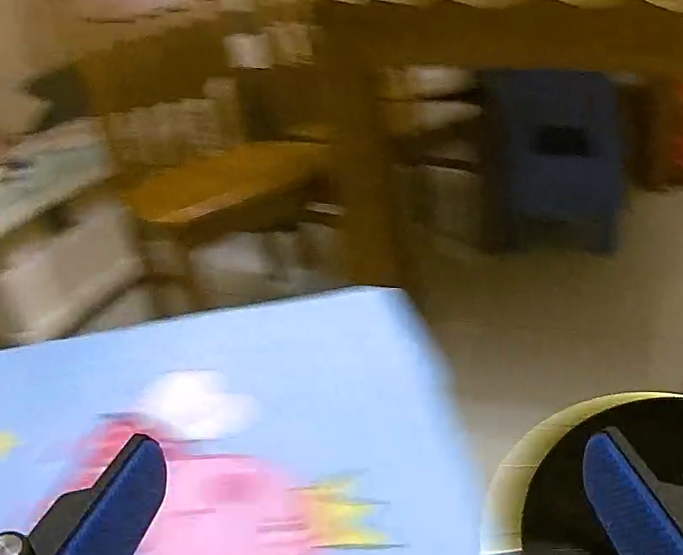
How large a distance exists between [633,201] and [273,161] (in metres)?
1.40

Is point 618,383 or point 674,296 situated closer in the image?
point 618,383

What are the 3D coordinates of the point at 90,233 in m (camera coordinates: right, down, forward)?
(-0.791, -0.140, 1.490)

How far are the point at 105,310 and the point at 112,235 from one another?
242 millimetres

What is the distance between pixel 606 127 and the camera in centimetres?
125.1

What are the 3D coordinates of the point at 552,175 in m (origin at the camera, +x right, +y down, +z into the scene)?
(0.583, -0.289, 1.337)

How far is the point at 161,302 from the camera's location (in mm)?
1317

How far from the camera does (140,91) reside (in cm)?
112.0

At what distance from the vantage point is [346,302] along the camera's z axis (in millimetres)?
465

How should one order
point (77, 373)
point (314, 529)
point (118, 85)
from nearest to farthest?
point (314, 529) < point (77, 373) < point (118, 85)

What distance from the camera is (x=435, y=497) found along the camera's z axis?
0.27 metres

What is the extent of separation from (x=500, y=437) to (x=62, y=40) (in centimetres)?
360.0

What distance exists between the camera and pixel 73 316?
1.44m

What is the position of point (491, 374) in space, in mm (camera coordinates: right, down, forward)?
(315, 206, 1051)

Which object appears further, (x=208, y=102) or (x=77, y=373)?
(x=208, y=102)

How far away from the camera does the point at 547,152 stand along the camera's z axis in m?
1.35

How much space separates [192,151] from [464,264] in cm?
82.0

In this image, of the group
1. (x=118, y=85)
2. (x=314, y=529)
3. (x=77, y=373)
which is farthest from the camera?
(x=118, y=85)

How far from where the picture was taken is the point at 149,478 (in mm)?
105

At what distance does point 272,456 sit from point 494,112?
4.147 feet

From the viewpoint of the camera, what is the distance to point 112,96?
1074mm

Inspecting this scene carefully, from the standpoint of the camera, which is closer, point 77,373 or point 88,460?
point 88,460

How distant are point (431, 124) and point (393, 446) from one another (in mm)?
1017
